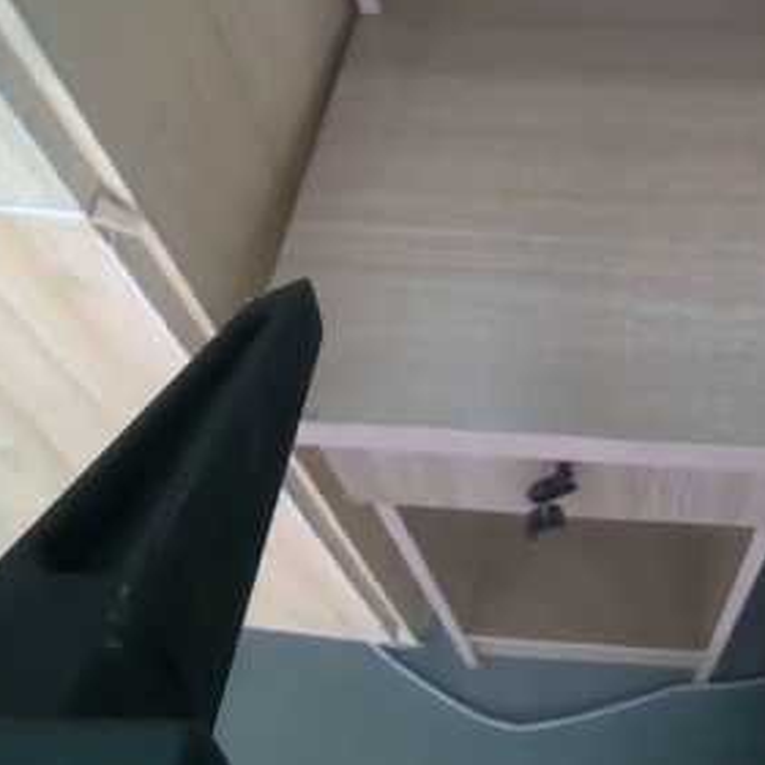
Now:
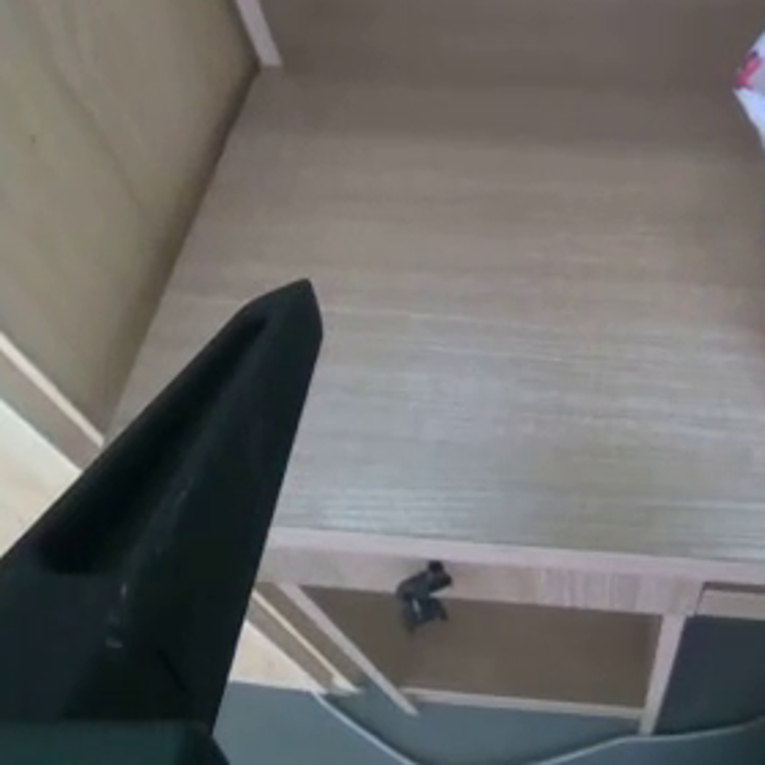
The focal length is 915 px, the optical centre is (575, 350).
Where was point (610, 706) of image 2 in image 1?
[671, 650]
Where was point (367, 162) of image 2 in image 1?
[472, 100]
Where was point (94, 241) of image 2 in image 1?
[231, 168]
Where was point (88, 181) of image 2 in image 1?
[228, 110]
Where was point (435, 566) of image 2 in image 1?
[564, 468]
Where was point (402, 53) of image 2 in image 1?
[495, 1]
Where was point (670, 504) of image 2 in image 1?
out of view
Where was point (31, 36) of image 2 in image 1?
out of view
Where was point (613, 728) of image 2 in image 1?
[668, 676]
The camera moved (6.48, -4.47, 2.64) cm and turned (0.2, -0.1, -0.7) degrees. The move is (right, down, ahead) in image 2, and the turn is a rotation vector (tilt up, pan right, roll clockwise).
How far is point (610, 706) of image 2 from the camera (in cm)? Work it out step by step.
Same point in image 1: (671, 650)
Lens distortion: small
With the camera's turn undone = (671, 650) rotated by (-0.2, 0.1, 0.7) degrees = (669, 655)
Shift in x = 669 - 610 = 59 px
Pixels from centre = 669 - 575 = 94 px
Depth = (focal length * move right - pixels from centre * move ahead) / shift = (915 * 6.48 - 94 * 2.64) / 59 = (5929.2 - 248.16) / 59 = 5681.04 / 59 = 96.3 cm
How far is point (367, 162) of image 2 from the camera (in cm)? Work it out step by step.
Same point in image 1: (472, 100)
Lens distortion: small
With the camera's turn undone = (472, 100) rotated by (-0.2, 0.1, 0.7) degrees = (477, 102)
Shift in x = 477 - 367 = 110 px
Pixels from centre = 477 - 575 = -98 px
Depth = (focal length * move right - pixels from centre * move ahead) / shift = (915 * 6.48 - (-98) * 2.64) / 110 = (5929.2 - (-258.72)) / 110 = 6187.92 / 110 = 56.3 cm
